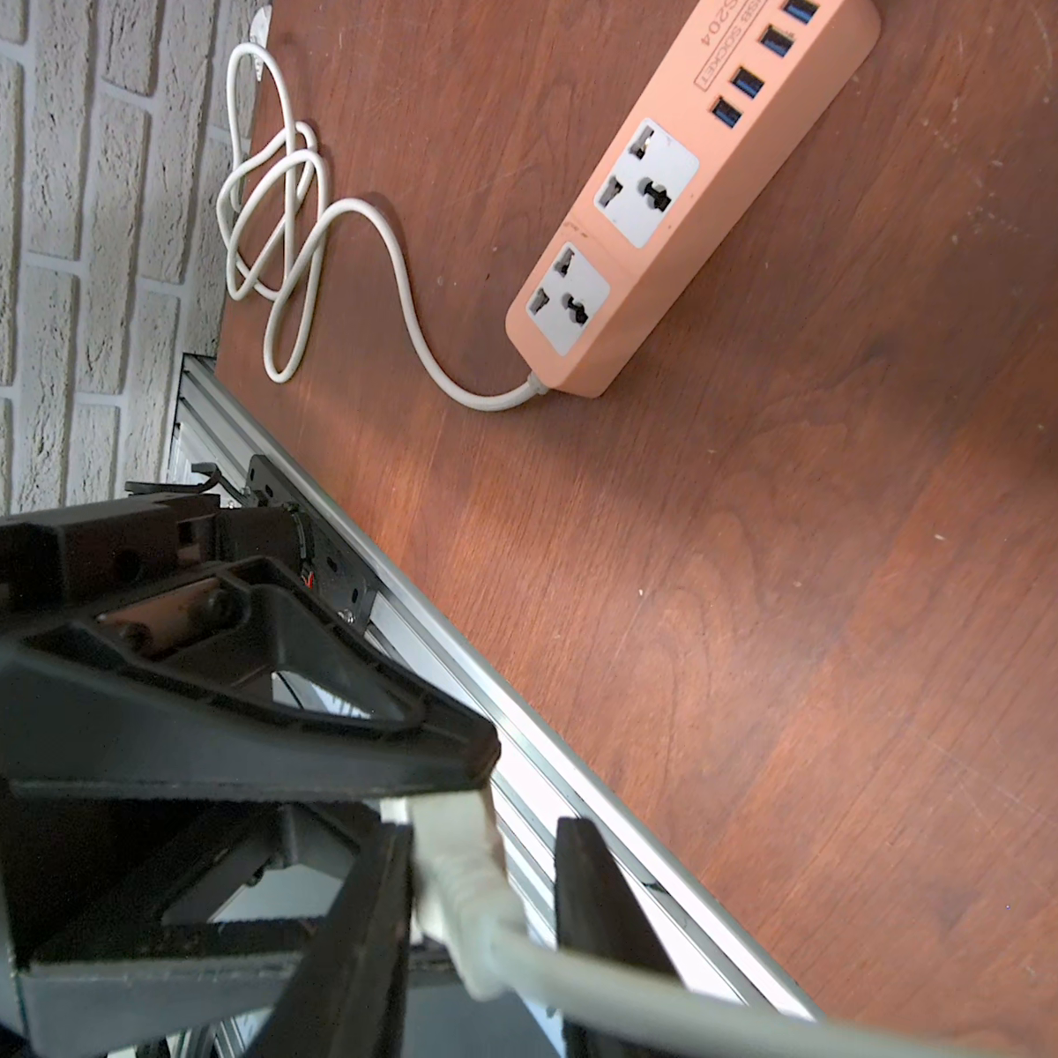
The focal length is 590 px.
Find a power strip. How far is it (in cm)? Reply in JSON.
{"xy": [760, 60], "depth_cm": 19.3}
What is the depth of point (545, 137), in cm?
29.1
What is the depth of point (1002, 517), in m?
0.18
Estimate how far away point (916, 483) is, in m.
0.19
